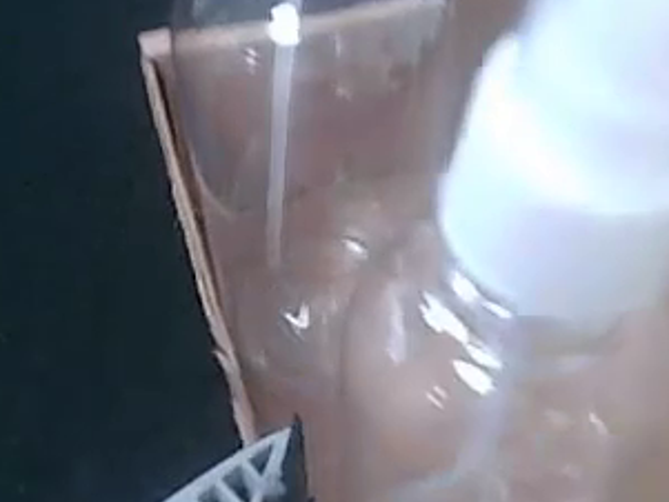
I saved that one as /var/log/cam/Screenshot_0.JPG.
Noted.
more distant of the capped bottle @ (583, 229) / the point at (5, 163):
the point at (5, 163)
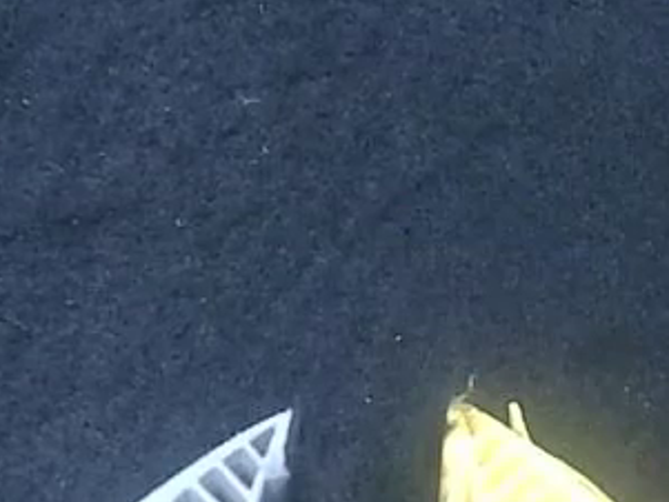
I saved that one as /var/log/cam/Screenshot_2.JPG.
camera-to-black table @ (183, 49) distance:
0.214 m
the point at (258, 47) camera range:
0.218 m
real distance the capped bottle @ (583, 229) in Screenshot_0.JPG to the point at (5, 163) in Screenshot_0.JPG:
0.202 m
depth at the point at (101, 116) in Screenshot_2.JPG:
0.203 m
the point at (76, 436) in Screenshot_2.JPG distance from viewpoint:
0.175 m
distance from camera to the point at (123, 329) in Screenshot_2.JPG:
0.184 m
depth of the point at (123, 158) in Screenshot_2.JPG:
0.199 m
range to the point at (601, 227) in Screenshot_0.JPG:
0.091 m
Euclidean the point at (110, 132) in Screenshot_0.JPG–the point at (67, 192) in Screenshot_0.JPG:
0.021 m
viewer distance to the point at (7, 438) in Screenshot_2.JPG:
0.172 m
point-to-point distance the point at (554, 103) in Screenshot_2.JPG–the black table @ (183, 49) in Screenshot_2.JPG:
0.082 m
